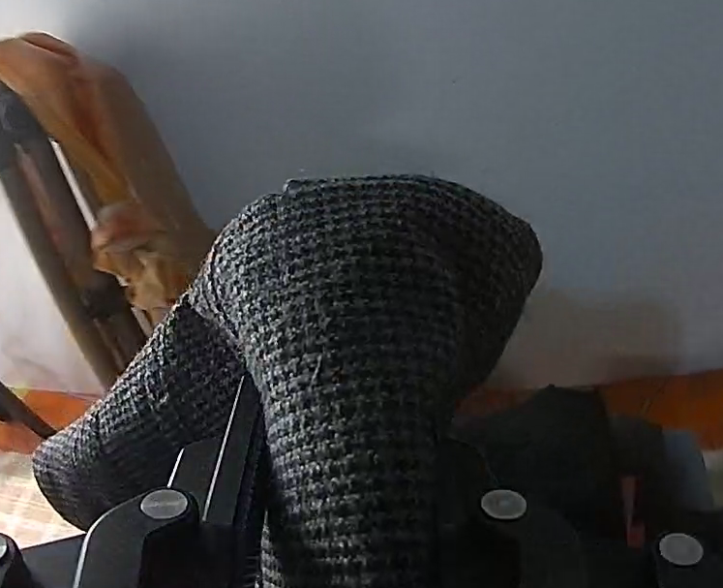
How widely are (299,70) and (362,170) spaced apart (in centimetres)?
6.4

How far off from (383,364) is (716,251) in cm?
30.4

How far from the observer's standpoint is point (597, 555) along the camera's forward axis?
79 millimetres

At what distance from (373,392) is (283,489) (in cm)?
2.1

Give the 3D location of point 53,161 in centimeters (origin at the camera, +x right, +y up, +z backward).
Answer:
(-15.7, 6.5, -27.4)

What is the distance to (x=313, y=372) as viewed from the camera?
9.7 cm

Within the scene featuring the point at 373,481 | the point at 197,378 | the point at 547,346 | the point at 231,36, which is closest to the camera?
the point at 373,481

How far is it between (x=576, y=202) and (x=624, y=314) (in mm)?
97

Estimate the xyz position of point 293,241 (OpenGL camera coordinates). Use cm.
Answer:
(-1.2, 0.9, -10.7)

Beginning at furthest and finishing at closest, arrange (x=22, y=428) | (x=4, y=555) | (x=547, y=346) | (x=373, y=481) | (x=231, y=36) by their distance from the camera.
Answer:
(x=22, y=428) → (x=547, y=346) → (x=231, y=36) → (x=373, y=481) → (x=4, y=555)

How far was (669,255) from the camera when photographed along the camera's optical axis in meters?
0.323

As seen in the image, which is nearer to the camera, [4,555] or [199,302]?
[4,555]

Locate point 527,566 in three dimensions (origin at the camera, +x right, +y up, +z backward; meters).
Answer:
(0.022, -0.037, -0.072)

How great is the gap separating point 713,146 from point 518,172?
0.109 m

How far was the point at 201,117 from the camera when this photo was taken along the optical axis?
0.995 ft

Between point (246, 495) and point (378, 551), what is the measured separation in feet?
0.071

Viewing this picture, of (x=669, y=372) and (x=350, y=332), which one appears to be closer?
(x=350, y=332)

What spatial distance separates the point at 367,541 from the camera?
84mm

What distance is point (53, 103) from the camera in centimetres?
25.9

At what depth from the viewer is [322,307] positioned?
0.101 metres

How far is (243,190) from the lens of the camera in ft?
1.099

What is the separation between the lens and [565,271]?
0.344 meters
